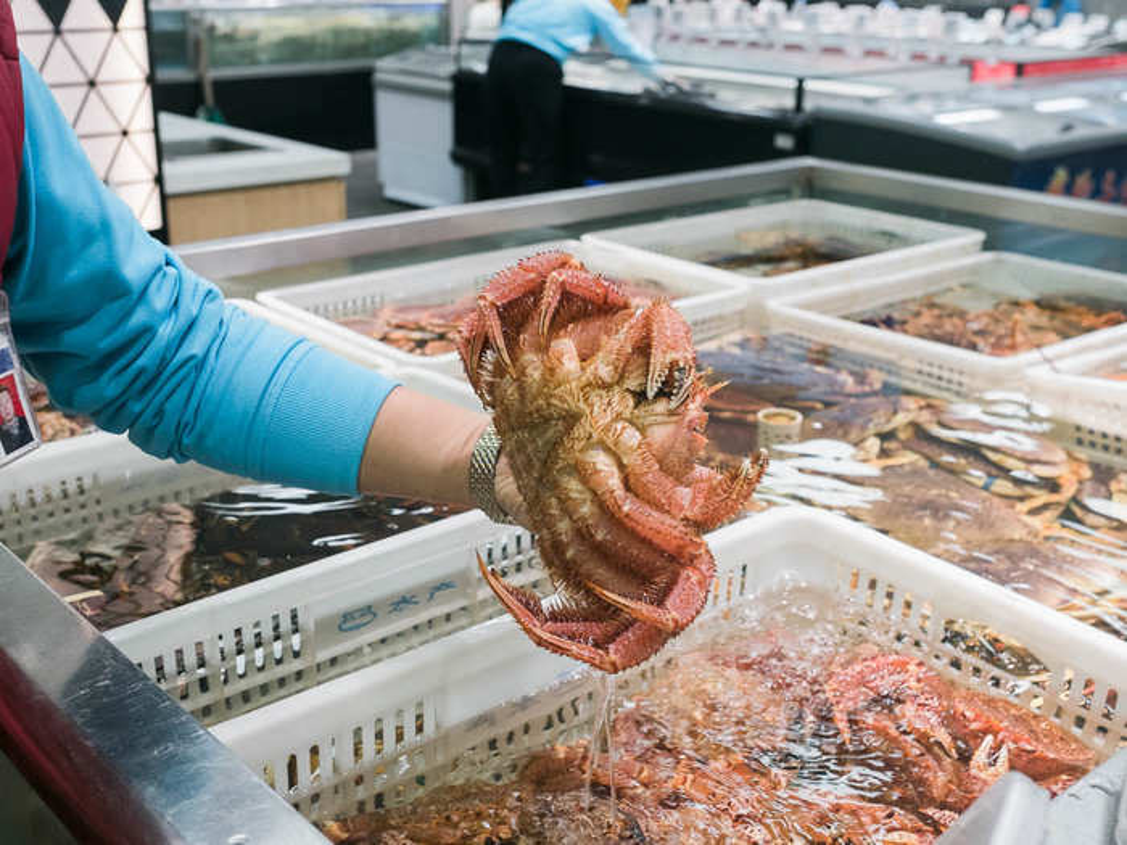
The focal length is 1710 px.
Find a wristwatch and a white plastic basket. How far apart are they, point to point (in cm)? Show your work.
Wristwatch: pixel (487, 475), depth ≈ 109.1 cm
White plastic basket: pixel (467, 280), depth ≈ 195.8 cm
Offset across the image ≈ 20.6 cm
Depth offset = 195.8 − 109.1 = 86.7 cm
Distance = √(offset across the image² + depth offset²) = √(20.6² + 86.7²) = 89.1 cm
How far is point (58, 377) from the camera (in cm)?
111.4
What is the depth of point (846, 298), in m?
1.98
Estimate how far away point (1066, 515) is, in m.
1.49
